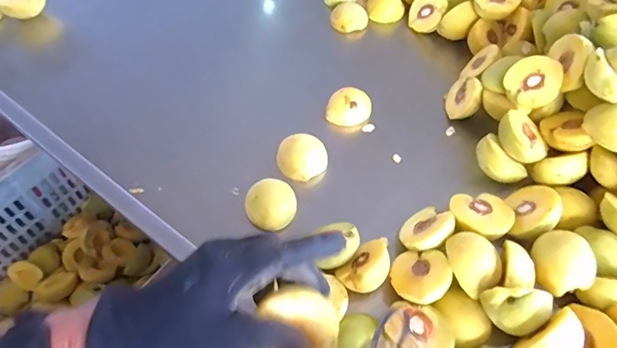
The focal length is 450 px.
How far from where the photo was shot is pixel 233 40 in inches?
49.69

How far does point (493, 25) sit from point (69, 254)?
0.83 metres

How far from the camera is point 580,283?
44.1 cm

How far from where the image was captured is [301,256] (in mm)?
314

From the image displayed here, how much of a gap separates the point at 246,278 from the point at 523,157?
38.9 cm

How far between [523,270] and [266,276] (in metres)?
0.28

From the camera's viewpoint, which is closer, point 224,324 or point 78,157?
point 224,324

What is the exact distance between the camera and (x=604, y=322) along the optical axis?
0.42m

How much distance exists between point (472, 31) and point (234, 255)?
1.863 feet

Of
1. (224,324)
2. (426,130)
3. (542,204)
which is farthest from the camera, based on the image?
(426,130)

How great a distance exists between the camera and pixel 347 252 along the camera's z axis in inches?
18.78

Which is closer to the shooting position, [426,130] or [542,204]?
[542,204]

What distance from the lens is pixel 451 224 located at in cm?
48.9

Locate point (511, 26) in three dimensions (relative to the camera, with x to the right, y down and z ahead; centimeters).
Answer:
(30.5, -22.1, 68.2)

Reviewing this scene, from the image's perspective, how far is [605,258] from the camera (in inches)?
18.55

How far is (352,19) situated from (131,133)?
0.63m

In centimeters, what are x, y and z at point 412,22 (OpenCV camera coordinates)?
(17.5, -25.6, 76.9)

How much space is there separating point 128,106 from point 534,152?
0.94 metres

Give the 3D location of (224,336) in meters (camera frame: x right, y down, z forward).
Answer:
(-0.057, 0.110, 0.306)

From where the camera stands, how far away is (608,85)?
0.48m

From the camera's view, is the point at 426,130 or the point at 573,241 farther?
the point at 426,130

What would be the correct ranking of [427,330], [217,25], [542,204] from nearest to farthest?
[427,330], [542,204], [217,25]

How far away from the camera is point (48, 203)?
0.85 metres
